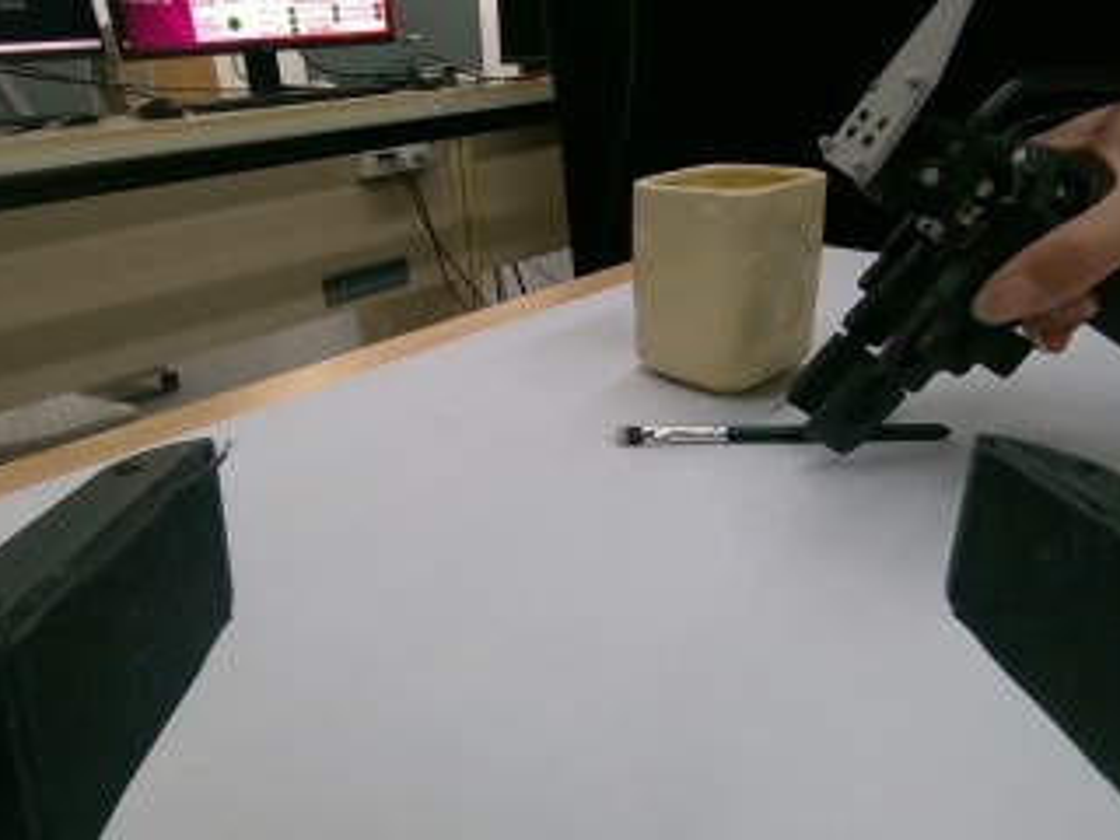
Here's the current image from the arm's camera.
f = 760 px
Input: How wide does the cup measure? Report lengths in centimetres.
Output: around 9.6 cm
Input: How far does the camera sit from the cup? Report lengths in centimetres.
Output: around 36.7 cm
